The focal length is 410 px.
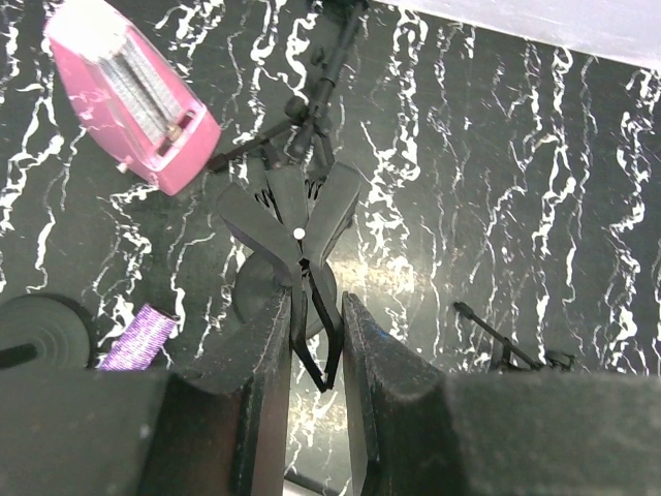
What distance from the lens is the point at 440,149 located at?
49.1cm

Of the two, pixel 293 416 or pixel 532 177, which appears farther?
pixel 532 177

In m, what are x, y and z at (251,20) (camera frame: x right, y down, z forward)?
(-0.083, -0.267, 0.463)

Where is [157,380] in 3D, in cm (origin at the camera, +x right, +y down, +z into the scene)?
(-1.4, 1.1, 3.3)

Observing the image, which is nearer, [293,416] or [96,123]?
[96,123]

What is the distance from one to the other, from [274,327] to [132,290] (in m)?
0.36

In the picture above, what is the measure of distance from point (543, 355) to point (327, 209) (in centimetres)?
45.9

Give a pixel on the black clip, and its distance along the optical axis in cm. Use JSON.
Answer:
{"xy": [298, 229], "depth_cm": 14.8}

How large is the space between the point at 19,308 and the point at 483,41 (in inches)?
24.03

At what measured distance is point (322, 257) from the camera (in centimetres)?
14.8

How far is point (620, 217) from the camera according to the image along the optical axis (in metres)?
0.53

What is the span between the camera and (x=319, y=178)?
1.504 ft

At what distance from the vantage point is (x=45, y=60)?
0.42 m

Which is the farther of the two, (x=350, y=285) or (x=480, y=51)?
(x=480, y=51)

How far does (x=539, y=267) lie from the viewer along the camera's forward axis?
1.645 ft

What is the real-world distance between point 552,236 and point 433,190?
6.60 inches

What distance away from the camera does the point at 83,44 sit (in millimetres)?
241

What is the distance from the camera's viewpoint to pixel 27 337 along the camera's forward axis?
38.3cm
